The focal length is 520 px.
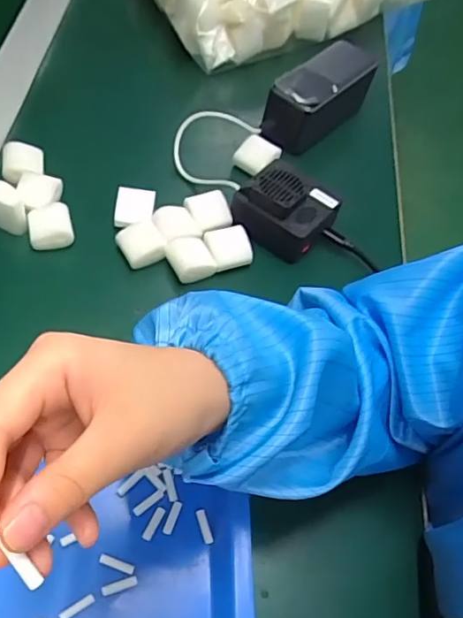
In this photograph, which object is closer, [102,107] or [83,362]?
[83,362]

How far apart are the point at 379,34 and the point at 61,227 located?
55.2 centimetres

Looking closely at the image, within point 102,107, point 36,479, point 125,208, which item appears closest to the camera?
point 36,479

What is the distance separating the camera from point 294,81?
58.2cm

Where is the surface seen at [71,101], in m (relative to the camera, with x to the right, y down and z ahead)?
(-0.197, -0.241, 0.660)

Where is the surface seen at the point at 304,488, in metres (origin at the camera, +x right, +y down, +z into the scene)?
(0.040, 0.102, 0.284)

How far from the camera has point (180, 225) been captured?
48.4cm

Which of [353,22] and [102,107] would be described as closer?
[102,107]

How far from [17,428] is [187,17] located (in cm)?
58.7

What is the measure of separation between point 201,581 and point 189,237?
284 millimetres

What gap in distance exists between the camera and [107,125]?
65.8cm

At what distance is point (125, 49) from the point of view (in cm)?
65.6

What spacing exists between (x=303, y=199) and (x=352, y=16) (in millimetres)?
349

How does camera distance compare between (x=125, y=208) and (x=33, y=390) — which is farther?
(x=125, y=208)

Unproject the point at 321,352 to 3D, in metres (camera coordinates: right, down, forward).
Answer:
(0.040, 0.022, 0.250)

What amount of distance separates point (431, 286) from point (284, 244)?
0.19 m

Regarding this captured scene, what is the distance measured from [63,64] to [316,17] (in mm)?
301

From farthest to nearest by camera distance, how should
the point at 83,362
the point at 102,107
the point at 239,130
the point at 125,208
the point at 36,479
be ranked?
1. the point at 102,107
2. the point at 239,130
3. the point at 125,208
4. the point at 83,362
5. the point at 36,479

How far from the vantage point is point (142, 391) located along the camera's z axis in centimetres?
19.4

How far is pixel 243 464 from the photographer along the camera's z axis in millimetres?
234

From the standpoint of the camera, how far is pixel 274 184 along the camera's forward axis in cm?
48.5

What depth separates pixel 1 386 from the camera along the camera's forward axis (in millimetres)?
164

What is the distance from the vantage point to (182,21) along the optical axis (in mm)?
642
